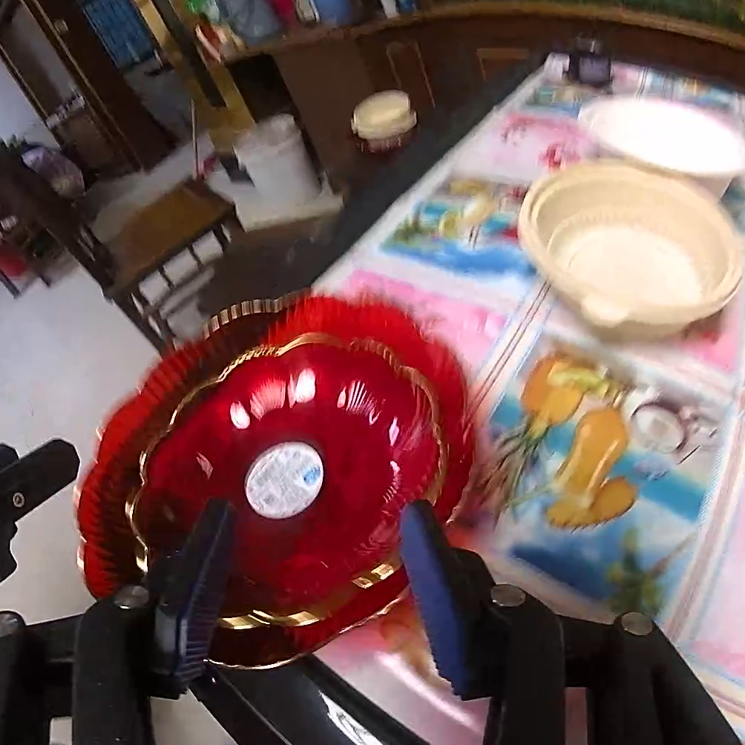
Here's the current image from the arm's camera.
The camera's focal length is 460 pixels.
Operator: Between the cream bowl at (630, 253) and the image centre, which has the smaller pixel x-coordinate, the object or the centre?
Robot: The centre
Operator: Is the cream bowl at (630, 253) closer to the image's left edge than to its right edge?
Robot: No
